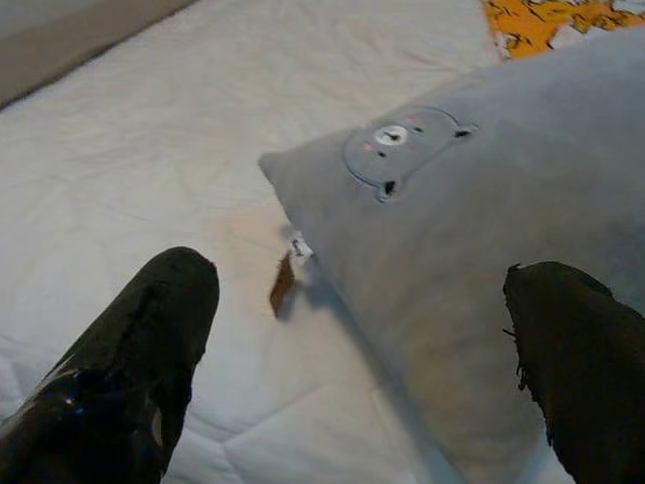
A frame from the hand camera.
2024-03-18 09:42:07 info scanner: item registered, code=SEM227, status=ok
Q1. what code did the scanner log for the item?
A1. SEM227

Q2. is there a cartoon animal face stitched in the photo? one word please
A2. yes

Q3. camera to the spot at (634, 107) distance pls
In mm, please. Roughly is fine. Digits only.
A3. 249

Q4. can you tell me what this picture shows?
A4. two dark gripper fingers are held over a gray pillow with a bear face on it, lying on a white quilted surface.

Q5. Looking at this photo, what's the depth of the small tag located at (283, 280), in mm? Roughly is fine. Digits only.
A5. 352

Q6. How far off is the spot at (90, 203) from whoever took this picture, in mm? Roughly is fine. Digits only.
A6. 462

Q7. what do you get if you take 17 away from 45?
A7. 28

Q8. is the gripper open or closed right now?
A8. it's open

